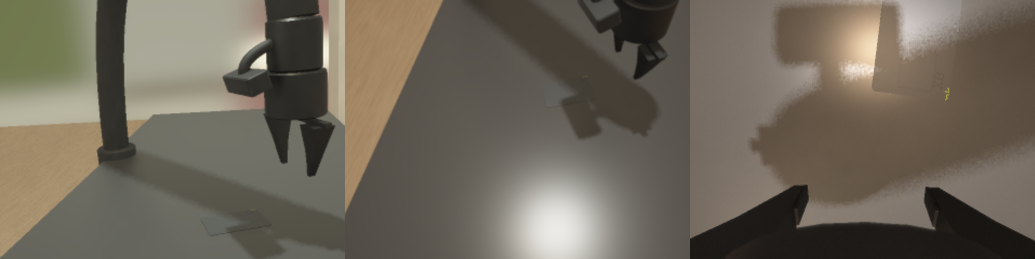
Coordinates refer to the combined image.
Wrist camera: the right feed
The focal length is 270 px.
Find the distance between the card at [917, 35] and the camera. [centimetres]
approximately 16.9 centimetres
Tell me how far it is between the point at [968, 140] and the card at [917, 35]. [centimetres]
approximately 8.5 centimetres
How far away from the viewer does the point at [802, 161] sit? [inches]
approximately 7.8 inches
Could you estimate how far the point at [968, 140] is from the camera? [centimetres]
approximately 19.0 centimetres
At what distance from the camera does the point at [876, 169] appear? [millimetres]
approximately 198 millimetres
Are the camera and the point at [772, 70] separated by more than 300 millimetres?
no
